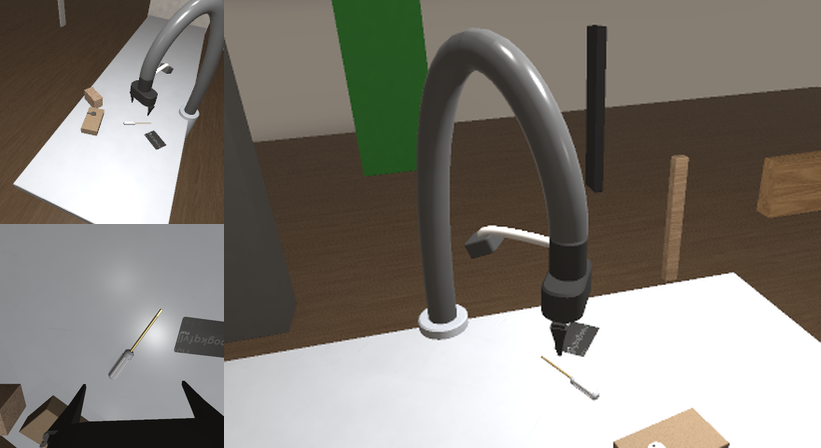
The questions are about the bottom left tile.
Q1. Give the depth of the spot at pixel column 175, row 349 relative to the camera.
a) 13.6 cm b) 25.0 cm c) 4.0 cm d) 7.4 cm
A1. b

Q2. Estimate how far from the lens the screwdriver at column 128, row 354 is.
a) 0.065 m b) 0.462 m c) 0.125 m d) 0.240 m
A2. d

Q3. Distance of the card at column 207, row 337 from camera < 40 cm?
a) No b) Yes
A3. b

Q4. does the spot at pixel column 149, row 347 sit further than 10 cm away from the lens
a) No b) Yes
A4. b

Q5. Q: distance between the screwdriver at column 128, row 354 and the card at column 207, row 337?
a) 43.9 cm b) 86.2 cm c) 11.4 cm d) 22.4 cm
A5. c

